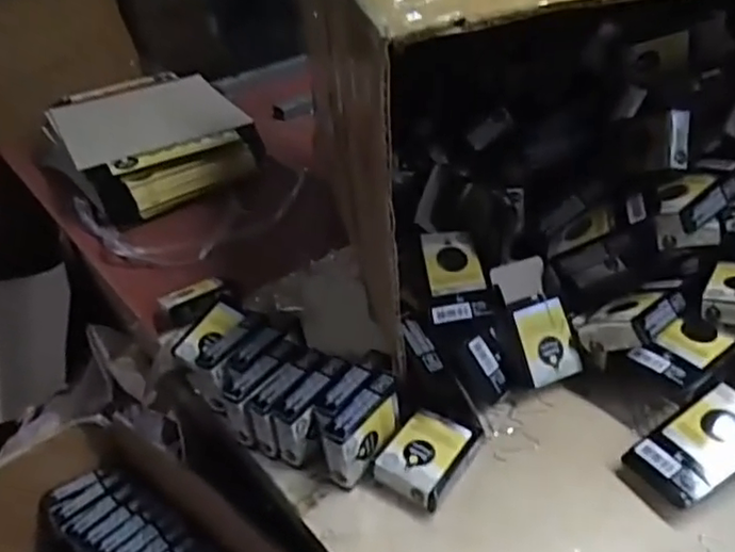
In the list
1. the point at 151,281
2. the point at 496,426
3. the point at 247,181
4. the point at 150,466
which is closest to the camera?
the point at 496,426

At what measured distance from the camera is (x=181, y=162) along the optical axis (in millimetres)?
866

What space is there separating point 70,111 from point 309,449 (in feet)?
2.474

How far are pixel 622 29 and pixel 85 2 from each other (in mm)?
940

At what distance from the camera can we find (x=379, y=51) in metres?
0.362

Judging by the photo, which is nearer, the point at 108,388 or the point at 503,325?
the point at 503,325

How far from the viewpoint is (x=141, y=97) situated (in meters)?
1.013

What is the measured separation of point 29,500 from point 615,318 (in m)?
0.561

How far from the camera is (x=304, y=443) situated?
19.27 inches

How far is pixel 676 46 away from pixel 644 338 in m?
0.315

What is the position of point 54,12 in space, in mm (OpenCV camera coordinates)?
(-540, -456, 1130)

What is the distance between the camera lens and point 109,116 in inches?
37.57

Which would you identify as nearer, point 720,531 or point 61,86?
point 720,531

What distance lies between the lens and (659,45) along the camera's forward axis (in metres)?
0.633

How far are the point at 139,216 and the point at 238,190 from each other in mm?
132

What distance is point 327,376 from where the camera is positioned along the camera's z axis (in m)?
0.500

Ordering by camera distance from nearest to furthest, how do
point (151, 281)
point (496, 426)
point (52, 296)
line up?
point (496, 426)
point (151, 281)
point (52, 296)

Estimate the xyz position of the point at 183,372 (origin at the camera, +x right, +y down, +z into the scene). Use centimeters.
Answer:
(-16.7, 8.8, 59.6)

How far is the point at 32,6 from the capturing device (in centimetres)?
110.4

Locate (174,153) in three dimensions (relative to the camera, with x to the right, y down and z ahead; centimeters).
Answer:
(-25.4, -16.0, 85.9)

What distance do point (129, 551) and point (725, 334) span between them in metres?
0.534

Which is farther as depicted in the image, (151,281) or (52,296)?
(52,296)

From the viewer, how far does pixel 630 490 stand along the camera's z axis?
0.454 m
